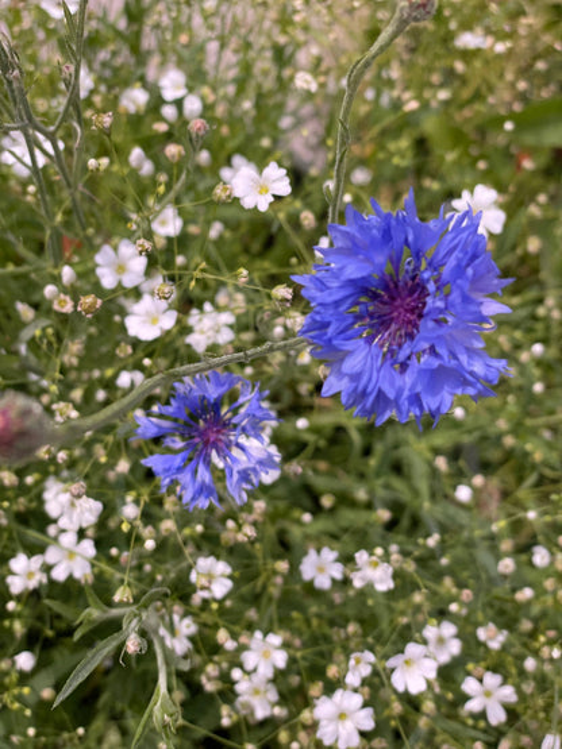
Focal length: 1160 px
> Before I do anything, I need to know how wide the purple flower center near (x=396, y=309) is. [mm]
My estimate is 12 mm.
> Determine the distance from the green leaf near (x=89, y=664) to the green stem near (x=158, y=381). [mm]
60 mm or so.
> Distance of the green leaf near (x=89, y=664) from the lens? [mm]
Estimated at 237 mm.
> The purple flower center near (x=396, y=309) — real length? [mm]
It measures roughly 16 mm.
